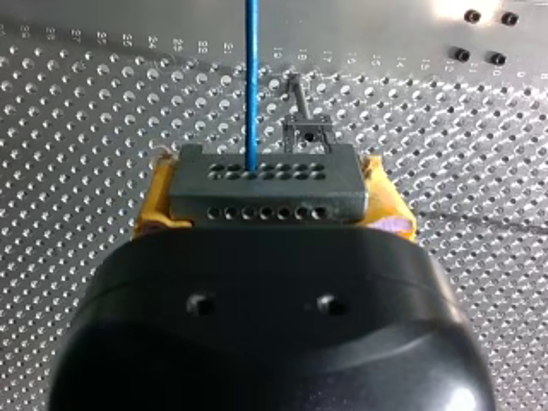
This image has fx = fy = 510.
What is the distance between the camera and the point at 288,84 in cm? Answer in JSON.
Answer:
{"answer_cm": 42.8}
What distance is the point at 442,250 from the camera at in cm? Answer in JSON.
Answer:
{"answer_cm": 51.1}
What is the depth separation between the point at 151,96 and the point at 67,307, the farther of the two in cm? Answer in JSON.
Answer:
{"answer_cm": 9.9}
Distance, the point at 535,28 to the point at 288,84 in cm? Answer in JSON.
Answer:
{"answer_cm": 19.7}
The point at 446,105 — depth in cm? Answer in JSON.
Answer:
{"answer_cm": 44.2}
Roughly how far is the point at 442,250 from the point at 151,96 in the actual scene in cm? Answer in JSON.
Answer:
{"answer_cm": 31.2}
